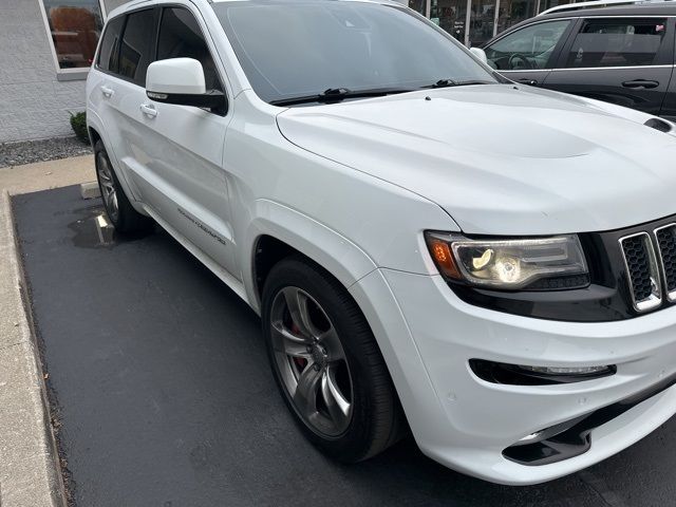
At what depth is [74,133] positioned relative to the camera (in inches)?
351

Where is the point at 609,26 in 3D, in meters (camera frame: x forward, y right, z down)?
(4.99, 2.48, -2.07)

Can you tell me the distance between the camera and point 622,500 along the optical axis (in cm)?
210

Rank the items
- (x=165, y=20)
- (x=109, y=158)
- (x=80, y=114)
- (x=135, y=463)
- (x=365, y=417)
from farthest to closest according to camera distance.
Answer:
(x=80, y=114) → (x=109, y=158) → (x=165, y=20) → (x=135, y=463) → (x=365, y=417)

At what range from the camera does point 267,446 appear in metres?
2.45

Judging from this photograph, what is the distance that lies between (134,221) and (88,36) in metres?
5.66

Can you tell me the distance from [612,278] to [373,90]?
152cm

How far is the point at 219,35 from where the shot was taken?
266cm

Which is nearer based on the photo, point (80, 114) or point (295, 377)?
point (295, 377)

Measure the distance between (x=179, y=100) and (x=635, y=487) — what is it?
256 centimetres

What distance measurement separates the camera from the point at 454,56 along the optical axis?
130 inches

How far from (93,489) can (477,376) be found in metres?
1.68

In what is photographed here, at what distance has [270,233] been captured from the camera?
2195 mm

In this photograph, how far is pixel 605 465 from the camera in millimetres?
2264

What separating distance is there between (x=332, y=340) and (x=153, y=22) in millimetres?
2684

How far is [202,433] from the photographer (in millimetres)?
2533

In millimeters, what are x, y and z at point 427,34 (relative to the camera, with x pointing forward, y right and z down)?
(3357, 548, -1345)

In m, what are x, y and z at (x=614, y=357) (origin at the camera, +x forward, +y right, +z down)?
(1.55, 0.78, 0.29)

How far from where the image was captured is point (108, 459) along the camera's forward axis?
7.86 feet

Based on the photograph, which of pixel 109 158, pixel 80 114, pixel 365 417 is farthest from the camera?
pixel 80 114

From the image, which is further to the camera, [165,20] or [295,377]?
[165,20]

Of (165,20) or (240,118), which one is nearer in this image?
(240,118)

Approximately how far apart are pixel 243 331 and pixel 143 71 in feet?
6.24
